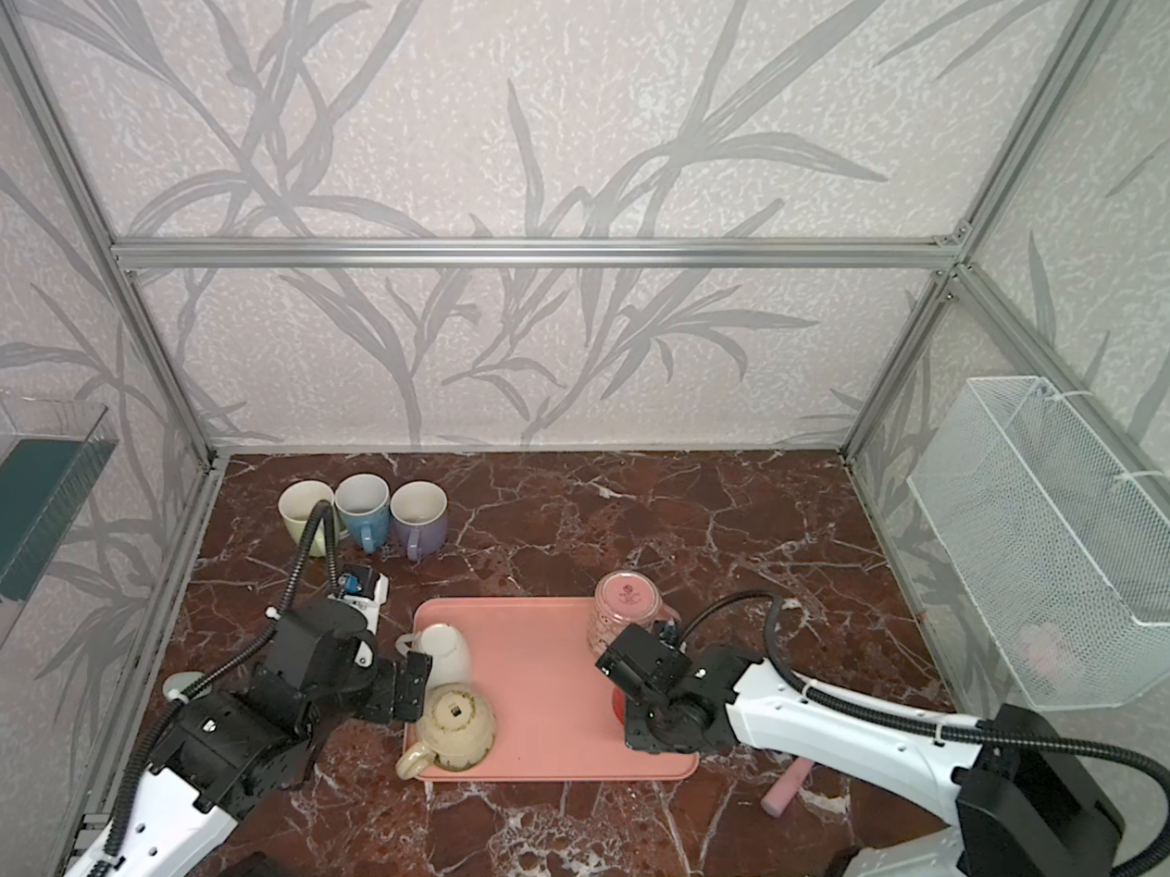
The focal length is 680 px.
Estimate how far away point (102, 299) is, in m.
0.976
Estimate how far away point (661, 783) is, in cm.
86.4
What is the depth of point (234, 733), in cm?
49.0
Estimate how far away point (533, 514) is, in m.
1.150
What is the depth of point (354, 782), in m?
0.867
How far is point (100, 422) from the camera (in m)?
0.762
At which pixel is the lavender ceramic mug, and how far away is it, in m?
(421, 509), 1.085 m
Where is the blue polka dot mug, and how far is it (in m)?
(362, 499), 1.077 m
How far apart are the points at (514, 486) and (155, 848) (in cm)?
82.9
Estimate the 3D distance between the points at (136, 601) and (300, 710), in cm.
68.7
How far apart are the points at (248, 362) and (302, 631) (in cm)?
74.6
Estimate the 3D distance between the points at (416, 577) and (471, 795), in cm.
34.5
